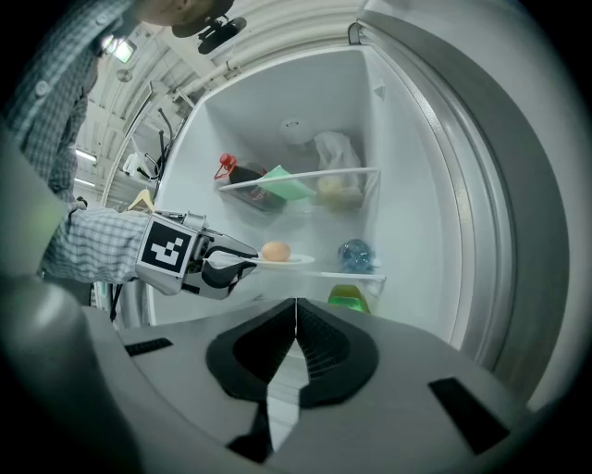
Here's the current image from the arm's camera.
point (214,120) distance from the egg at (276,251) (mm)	417
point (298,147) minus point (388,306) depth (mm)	259
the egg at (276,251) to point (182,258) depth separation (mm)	139
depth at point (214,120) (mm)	310
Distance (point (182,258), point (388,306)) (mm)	300
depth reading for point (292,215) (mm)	591
